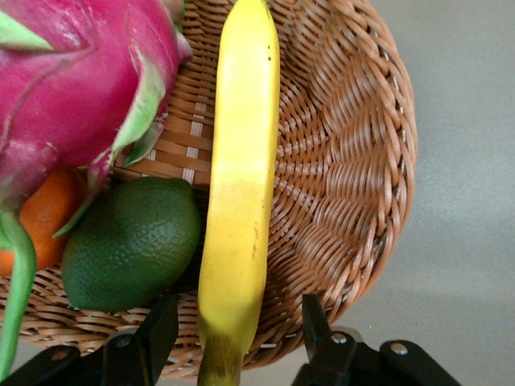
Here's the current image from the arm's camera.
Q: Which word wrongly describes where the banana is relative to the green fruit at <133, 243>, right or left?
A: Left.
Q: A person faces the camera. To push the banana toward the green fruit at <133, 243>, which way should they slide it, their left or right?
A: Right.
